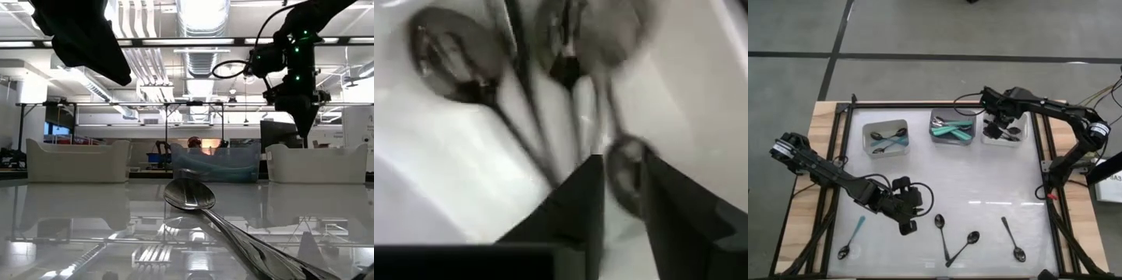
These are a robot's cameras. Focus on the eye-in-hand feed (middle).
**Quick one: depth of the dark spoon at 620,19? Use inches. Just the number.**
8.1

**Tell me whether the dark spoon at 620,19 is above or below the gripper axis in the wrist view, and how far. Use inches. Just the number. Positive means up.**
1.4

